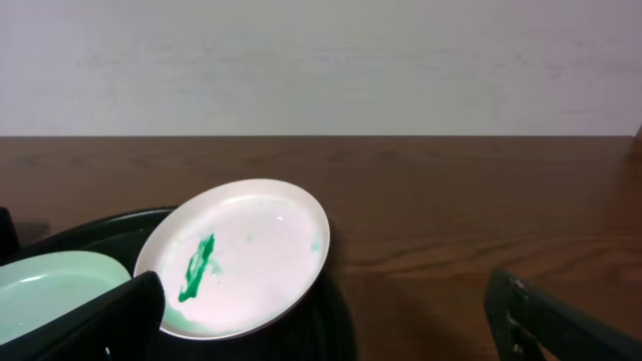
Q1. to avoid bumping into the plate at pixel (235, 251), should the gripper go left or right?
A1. Right

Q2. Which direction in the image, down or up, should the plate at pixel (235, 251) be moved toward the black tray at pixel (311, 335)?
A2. Down

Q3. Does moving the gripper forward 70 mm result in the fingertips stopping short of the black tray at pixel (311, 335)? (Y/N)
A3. Y

